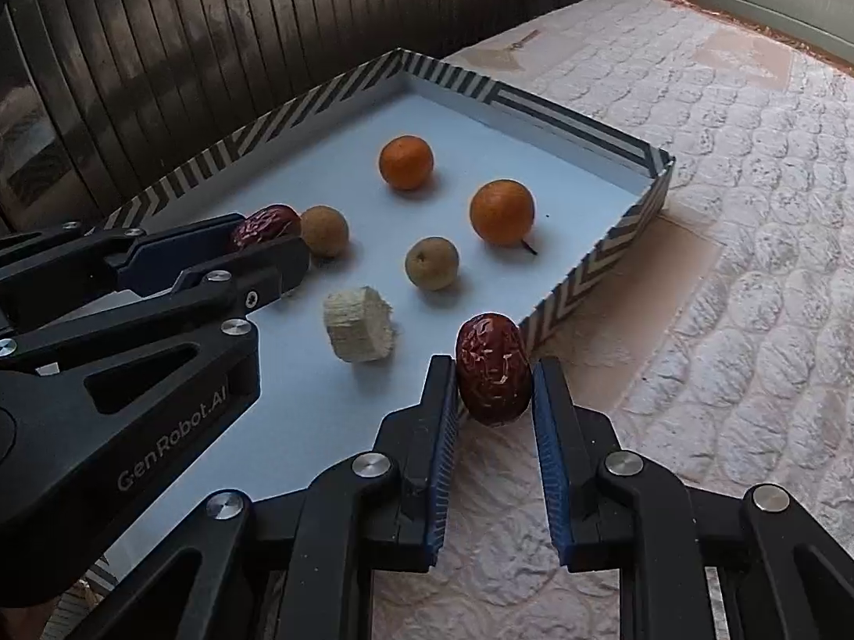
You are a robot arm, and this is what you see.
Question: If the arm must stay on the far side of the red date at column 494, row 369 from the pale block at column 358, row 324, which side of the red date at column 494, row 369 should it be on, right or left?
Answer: right

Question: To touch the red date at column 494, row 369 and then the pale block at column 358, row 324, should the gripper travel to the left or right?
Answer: left

